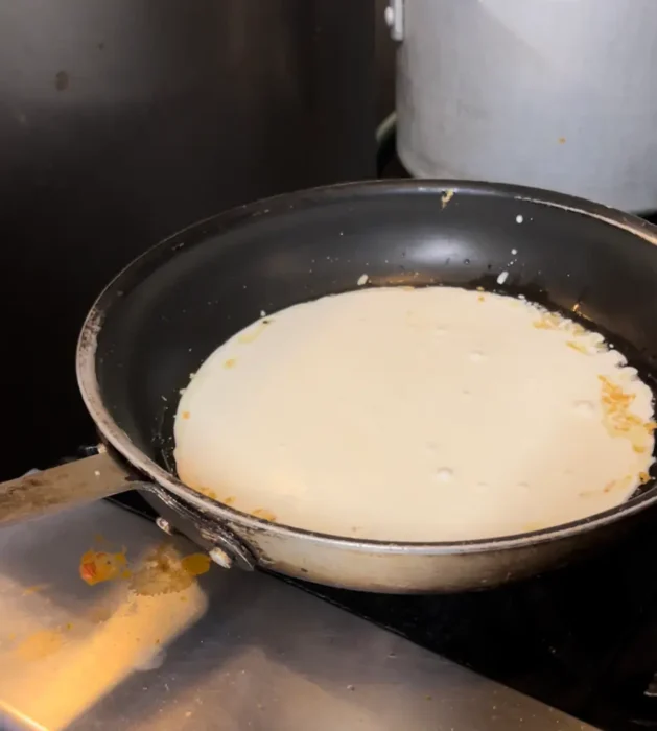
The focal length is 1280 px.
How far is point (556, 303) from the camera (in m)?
0.587
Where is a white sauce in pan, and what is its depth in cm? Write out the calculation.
Position in the image: (418, 417)
Edge pixels: (180, 417), (652, 417)
Size in the image = 652 - 180 = 472 px
True size ~ 19.5 cm
Depth = focal length * true size / size in the image = 1280 * 19.5 / 472 = 52.9 cm
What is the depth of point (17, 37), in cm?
51.8
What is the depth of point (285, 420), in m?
0.528
